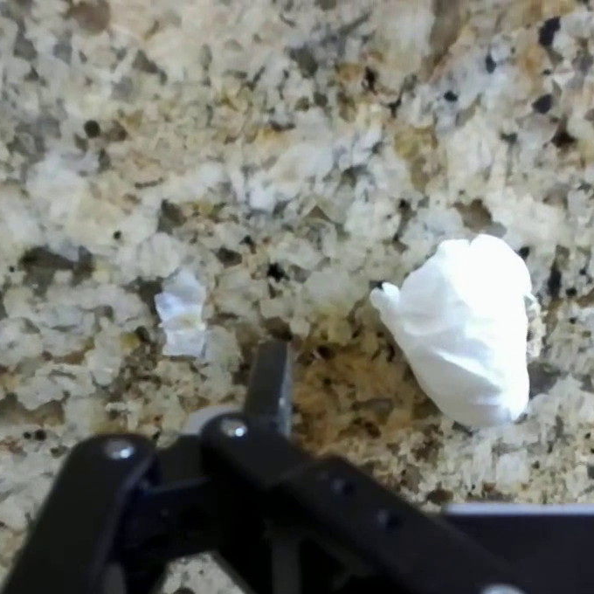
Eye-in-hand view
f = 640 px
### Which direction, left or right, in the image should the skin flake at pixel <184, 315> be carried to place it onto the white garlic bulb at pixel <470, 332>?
right

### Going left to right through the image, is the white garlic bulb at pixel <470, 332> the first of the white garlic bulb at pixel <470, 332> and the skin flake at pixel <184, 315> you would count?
no

